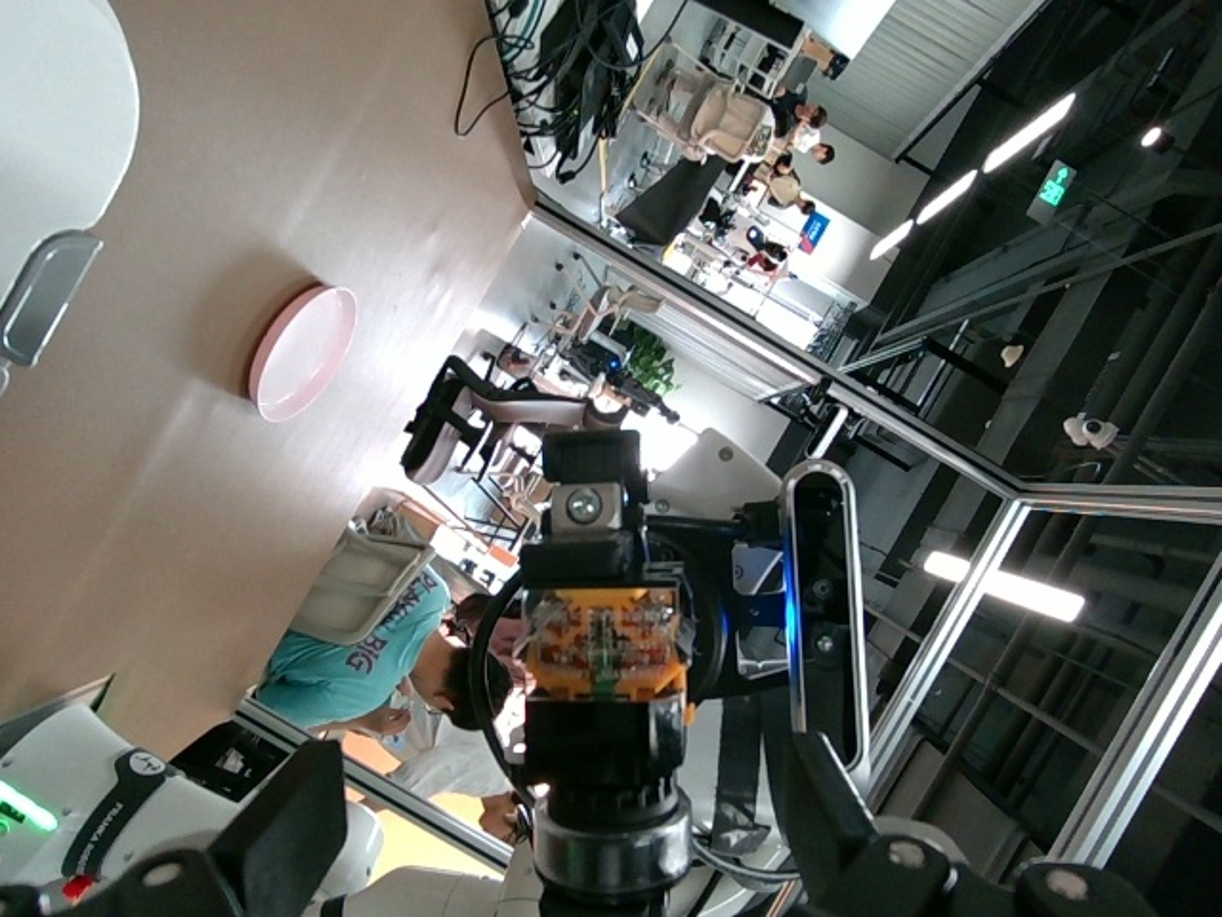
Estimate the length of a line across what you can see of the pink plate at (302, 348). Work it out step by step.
Real span ≈ 18.2 cm
Opposite edges: (263, 415), (340, 287)
Span in pixels = √((340 - 263)² + (415 - 287)²) = 149 px
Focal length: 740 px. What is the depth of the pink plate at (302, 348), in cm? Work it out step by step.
Depth = focal length · real span / span in pixels = 740 · 18.2 / 149 = 90.4 cm
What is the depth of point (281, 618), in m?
1.47
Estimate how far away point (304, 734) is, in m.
1.46
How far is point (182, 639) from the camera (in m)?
1.07
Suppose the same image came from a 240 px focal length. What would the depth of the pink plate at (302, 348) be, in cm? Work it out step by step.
Depth = focal length · real span / span in pixels = 240 · 18.2 / 149 = 29.3 cm
